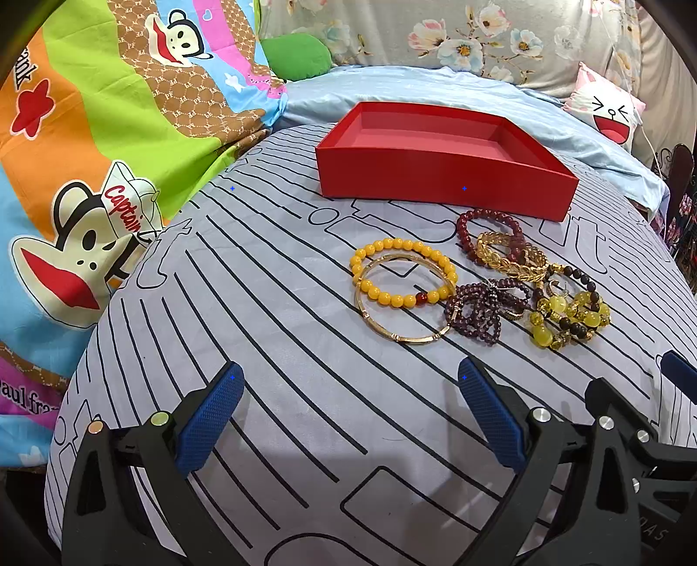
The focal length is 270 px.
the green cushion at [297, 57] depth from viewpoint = 786 millimetres
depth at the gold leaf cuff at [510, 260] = 162 millimetres
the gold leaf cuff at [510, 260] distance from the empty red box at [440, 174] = 89 millimetres
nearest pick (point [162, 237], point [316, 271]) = Point [316, 271]
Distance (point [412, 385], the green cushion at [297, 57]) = 1199 millimetres
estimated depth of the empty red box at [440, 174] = 198 millimetres
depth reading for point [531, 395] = 108 millimetres
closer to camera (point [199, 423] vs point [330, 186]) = Point [199, 423]
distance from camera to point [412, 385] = 123 millimetres
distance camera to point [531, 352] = 125 millimetres
